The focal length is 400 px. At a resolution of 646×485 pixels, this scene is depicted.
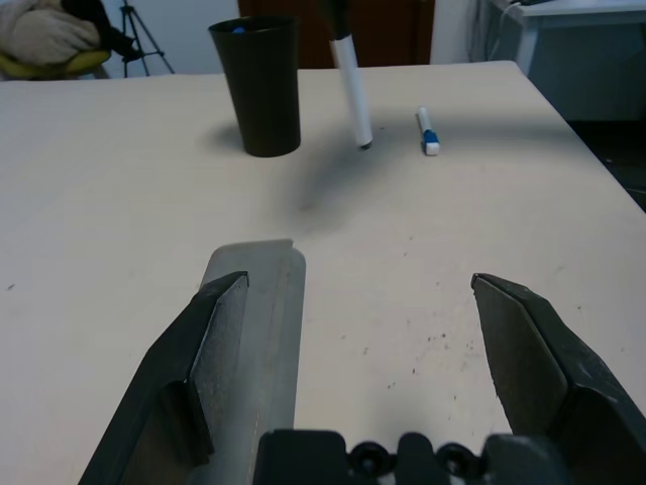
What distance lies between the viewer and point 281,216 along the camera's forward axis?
0.996 ft

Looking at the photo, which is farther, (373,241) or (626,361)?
(373,241)

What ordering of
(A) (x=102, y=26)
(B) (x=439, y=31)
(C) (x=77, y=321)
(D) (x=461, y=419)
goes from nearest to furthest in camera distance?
1. (D) (x=461, y=419)
2. (C) (x=77, y=321)
3. (A) (x=102, y=26)
4. (B) (x=439, y=31)

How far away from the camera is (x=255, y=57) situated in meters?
0.319

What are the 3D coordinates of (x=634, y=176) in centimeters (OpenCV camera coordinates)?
(129.0, -28.1, 162.8)

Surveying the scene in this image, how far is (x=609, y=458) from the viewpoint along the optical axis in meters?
0.066

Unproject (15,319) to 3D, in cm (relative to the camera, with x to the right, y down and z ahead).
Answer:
(-18.7, 4.6, 23.9)

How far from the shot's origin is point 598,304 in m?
0.211

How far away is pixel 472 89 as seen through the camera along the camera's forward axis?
1.617 ft

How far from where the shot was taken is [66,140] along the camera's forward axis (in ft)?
1.545

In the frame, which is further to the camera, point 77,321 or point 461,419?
point 77,321

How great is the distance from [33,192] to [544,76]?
6.892 feet

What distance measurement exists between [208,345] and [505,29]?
1538mm

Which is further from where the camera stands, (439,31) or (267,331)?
(439,31)

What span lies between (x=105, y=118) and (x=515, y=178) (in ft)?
1.644

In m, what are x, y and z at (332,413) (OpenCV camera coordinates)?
(0.004, 0.075, 0.176)

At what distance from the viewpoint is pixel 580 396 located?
72 mm

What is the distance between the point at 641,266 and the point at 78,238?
381mm

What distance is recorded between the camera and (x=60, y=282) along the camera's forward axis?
263 mm

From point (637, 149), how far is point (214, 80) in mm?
2005

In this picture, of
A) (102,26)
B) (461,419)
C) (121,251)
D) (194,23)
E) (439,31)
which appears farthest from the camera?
(194,23)

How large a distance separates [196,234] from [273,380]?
157mm

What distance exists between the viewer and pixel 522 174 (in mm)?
323
